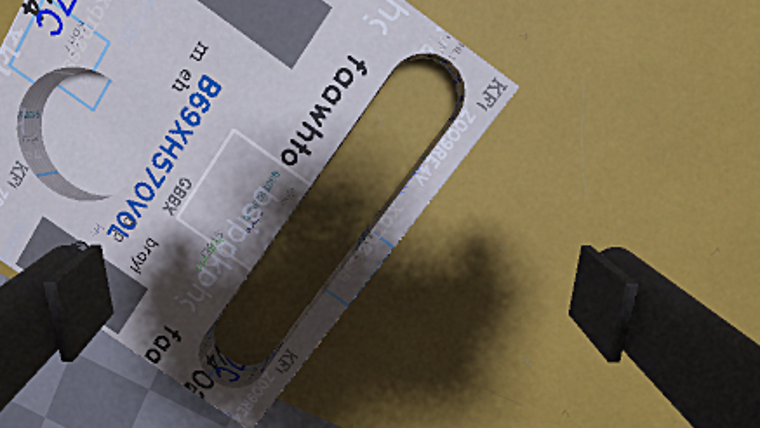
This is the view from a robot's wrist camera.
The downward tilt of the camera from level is 78 degrees.
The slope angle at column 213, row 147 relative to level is 0 degrees.
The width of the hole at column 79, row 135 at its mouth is 5 cm.
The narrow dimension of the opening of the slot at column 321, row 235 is 3 cm.
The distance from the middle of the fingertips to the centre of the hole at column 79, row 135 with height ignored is 11 cm.
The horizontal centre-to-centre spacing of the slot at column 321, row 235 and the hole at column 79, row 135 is 10 cm.
